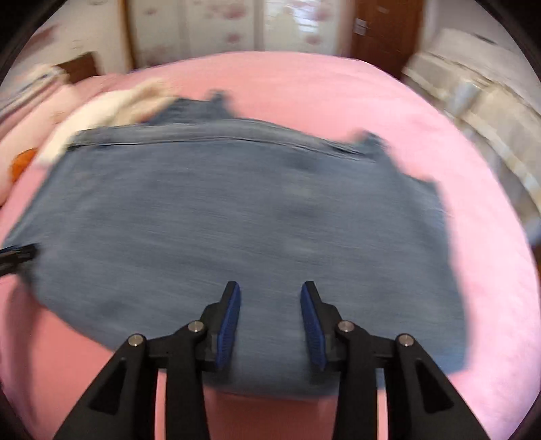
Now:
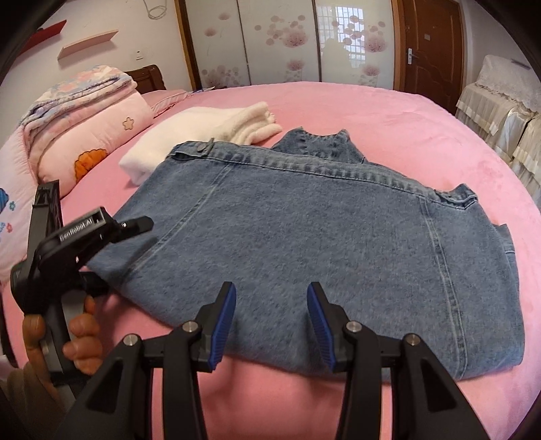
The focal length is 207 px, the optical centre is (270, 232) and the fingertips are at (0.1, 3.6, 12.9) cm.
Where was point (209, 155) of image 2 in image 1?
[91, 141]
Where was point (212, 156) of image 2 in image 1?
[93, 142]
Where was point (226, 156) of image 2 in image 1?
[101, 140]
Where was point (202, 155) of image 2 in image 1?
[85, 142]
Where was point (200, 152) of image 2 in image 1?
[84, 140]
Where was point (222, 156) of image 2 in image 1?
[98, 141]
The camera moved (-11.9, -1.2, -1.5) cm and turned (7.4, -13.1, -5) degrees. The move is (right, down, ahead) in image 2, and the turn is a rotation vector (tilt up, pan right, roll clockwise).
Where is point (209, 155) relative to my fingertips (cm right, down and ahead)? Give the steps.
Match in image 1: (91, 141)
Lens distortion: too large to triangulate
Depth ≈ 29.1 cm
Right of the camera ≈ -9.4 cm
Down from the camera ≈ -11.8 cm
Offset = (right, down, depth) - fingertips = (-9.4, -11.8, 29.1) - (0.1, 3.6, 12.9) = (-9.5, -15.4, 16.2) cm
Between the fingers? no
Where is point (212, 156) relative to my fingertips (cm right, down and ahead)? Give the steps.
Match in image 1: (93, 142)
Lens distortion: too large to triangulate
Depth ≈ 29.0 cm
Right of the camera ≈ -8.9 cm
Down from the camera ≈ -11.5 cm
Offset = (right, down, depth) - fingertips = (-8.9, -11.5, 29.0) - (0.1, 3.6, 12.9) = (-9.0, -15.1, 16.1) cm
Between the fingers? no
